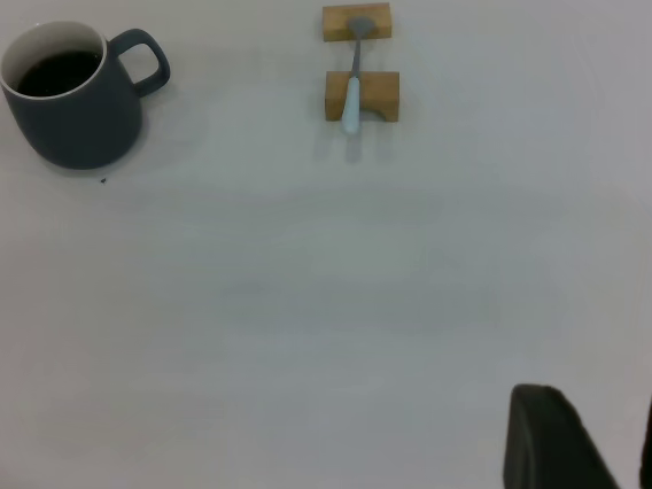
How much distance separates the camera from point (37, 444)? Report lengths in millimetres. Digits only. 464
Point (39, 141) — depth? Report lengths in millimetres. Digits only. 539
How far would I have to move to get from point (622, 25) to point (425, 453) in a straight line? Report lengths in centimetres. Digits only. 42.6
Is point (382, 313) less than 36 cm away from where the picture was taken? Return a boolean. False
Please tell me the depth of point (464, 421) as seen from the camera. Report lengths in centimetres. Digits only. 46.9
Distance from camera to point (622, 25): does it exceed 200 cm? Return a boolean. False
